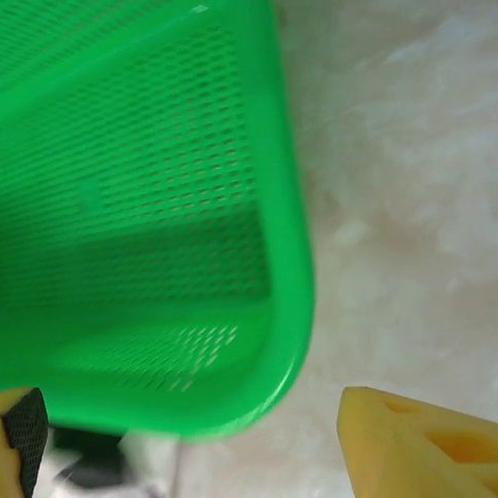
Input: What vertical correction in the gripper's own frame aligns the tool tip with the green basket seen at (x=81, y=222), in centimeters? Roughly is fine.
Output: It's 5 cm down.
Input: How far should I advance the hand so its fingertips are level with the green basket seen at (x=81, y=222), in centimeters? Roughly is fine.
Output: 24 cm in the pointing direction.
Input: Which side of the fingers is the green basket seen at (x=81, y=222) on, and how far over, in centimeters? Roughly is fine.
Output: 9 cm left, roughly.
